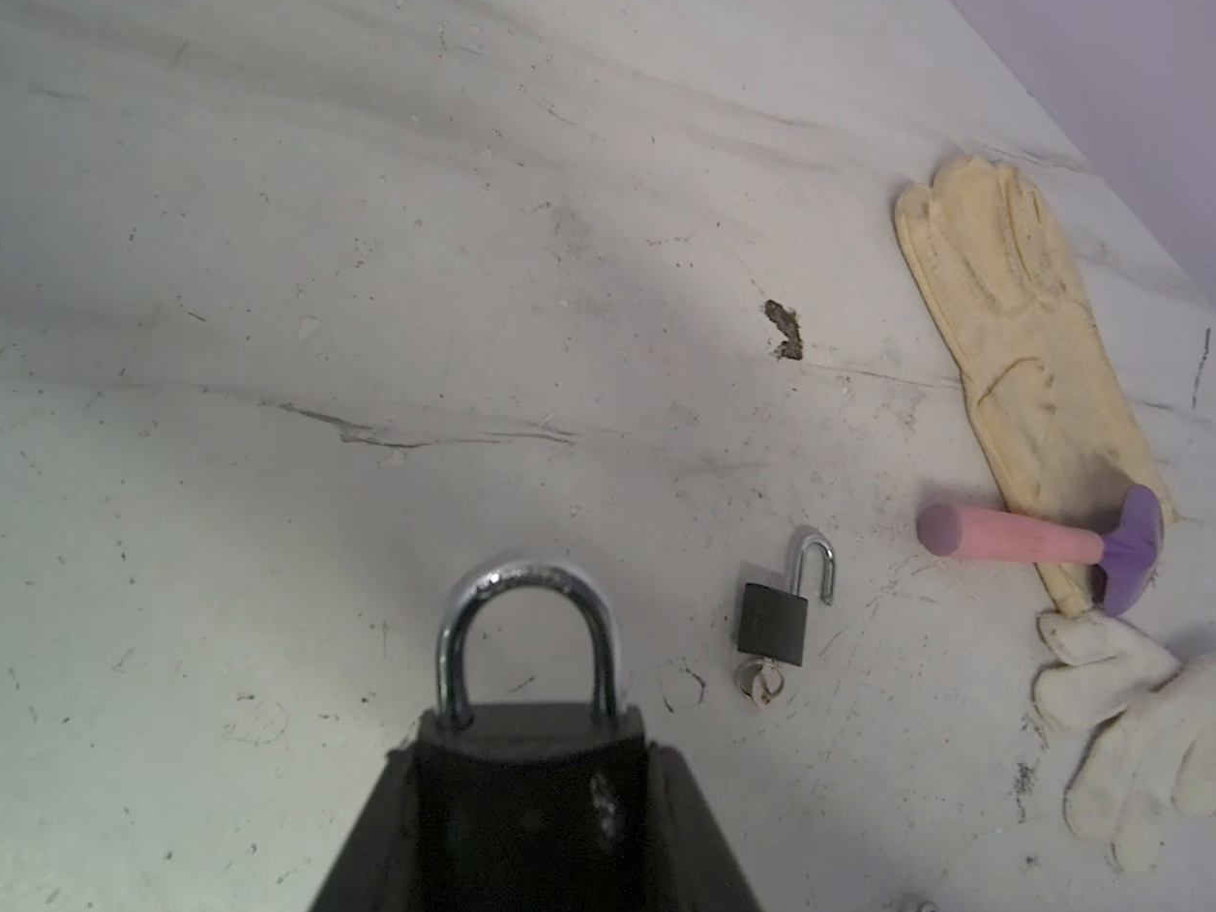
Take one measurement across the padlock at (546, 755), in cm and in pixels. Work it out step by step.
Physical size ≈ 3.1 cm
Endpoints: (416, 755), (646, 755)
Size in pixels = 646 − 416 = 230 px
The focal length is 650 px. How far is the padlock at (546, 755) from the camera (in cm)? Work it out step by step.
Distance from the camera = focal length × physical size / size in pixels = 650 × 3.1 / 230 = 8.8 cm
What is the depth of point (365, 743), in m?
0.23
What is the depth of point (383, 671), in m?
0.23
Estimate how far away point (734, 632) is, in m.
0.29
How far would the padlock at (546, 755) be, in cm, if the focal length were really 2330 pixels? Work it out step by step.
Distance from the camera = focal length × physical size / size in pixels = 2330 × 3.1 / 230 = 31.4 cm
